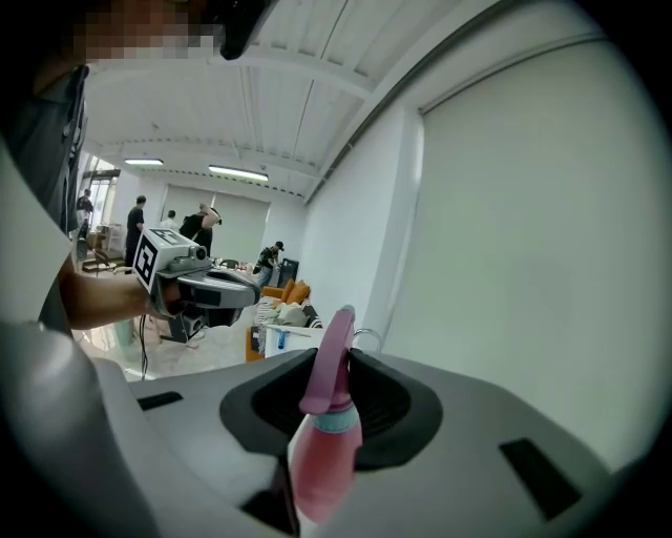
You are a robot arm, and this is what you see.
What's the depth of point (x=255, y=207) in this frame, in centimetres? 350.9 centimetres.
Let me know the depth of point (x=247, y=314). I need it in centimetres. 242.7 centimetres.
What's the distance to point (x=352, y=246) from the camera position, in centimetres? 120.1 centimetres.
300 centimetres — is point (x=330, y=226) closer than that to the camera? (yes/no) Yes.
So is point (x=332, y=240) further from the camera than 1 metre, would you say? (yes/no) Yes.
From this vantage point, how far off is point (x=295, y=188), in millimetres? 3519 millimetres.
